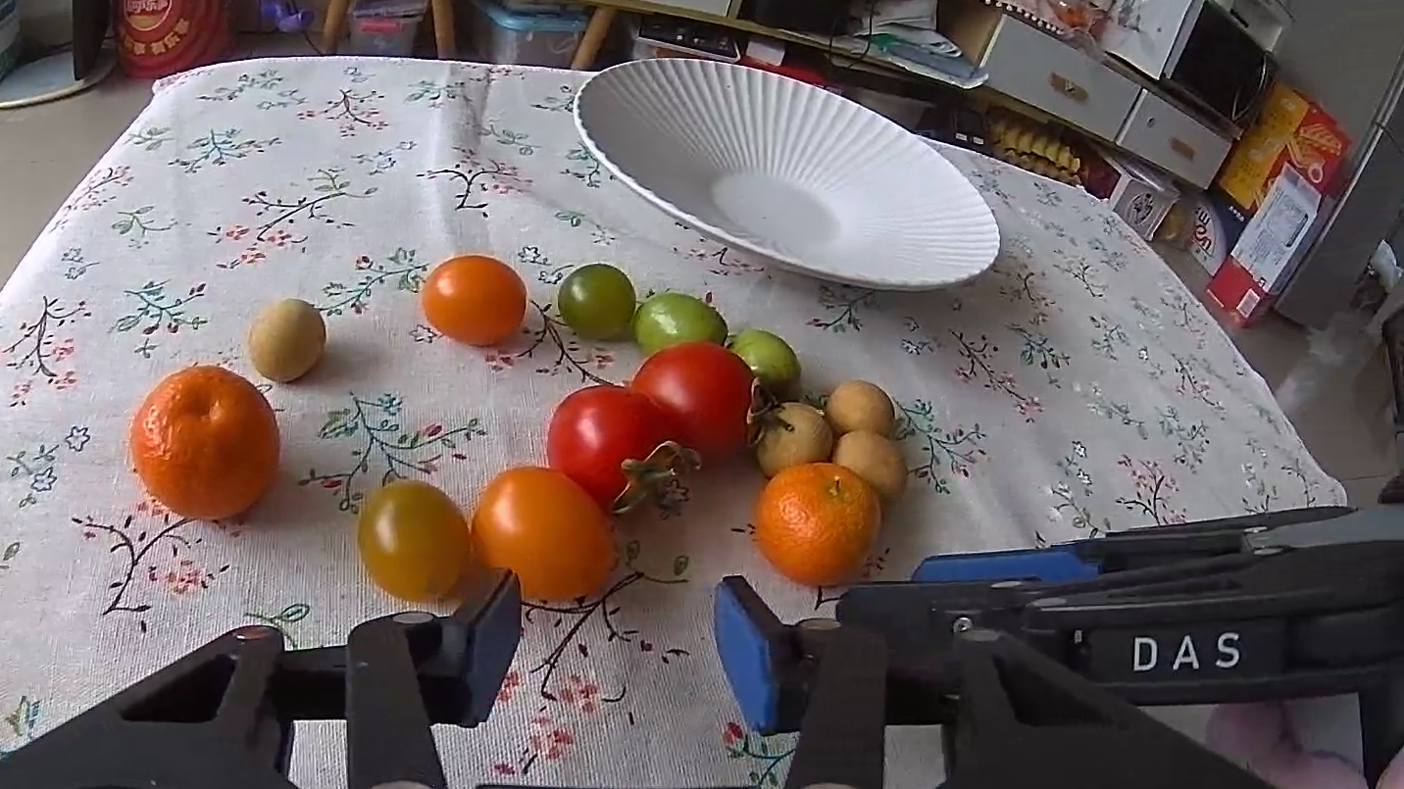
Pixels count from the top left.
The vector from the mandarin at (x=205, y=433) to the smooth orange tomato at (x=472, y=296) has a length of 10.2 cm.
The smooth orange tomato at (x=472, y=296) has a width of 3.5 cm.
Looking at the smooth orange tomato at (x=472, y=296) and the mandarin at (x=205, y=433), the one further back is the smooth orange tomato.
